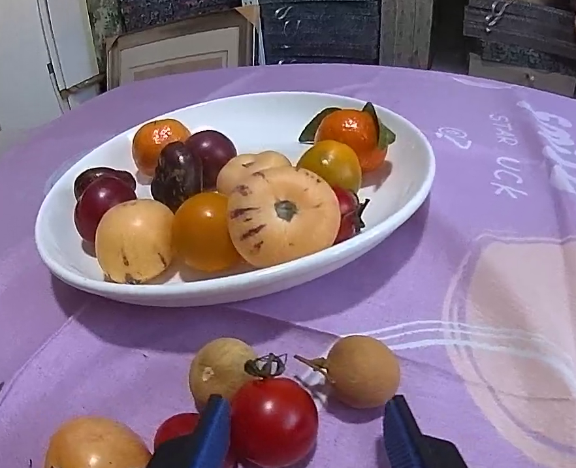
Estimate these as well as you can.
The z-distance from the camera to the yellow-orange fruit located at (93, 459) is 9.4 cm.
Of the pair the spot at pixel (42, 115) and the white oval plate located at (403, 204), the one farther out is the spot at pixel (42, 115).
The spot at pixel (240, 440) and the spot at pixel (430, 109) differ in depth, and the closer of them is the spot at pixel (240, 440).
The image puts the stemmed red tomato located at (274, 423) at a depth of 11.2 cm.
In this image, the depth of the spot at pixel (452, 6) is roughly 108.9 cm.
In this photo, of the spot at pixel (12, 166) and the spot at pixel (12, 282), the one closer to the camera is the spot at pixel (12, 282).
